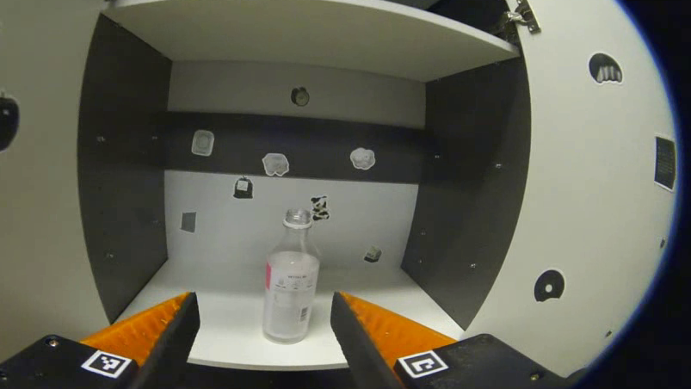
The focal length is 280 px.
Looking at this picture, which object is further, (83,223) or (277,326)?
(277,326)

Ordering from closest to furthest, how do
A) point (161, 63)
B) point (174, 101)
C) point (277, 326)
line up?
point (277, 326), point (161, 63), point (174, 101)

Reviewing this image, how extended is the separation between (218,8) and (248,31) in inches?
2.88

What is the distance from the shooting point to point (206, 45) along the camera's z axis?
303 millimetres

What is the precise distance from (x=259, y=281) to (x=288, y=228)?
22.3 centimetres

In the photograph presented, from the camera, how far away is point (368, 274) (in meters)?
0.510

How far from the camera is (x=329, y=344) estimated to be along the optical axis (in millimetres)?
296

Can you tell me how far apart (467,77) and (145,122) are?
0.493 m

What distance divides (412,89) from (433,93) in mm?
40

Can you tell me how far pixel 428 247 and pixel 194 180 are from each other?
1.404 ft

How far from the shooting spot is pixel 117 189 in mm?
240

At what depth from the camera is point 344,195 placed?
0.482m

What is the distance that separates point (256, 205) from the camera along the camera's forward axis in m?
0.452

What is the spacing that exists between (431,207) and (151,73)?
1.693 feet

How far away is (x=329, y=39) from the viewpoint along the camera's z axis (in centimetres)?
30.4

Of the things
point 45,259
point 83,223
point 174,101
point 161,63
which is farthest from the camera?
point 174,101

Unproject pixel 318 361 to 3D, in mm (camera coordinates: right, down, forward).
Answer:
(-14, 217, 262)

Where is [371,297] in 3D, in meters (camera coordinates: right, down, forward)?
(0.052, 0.190, 0.428)

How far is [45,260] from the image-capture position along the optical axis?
0.347 feet

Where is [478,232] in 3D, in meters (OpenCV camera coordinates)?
(0.186, 0.060, 0.346)

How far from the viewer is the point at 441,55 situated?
327 mm

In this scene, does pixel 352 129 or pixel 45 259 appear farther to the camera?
pixel 352 129

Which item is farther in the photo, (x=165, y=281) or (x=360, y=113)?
(x=360, y=113)
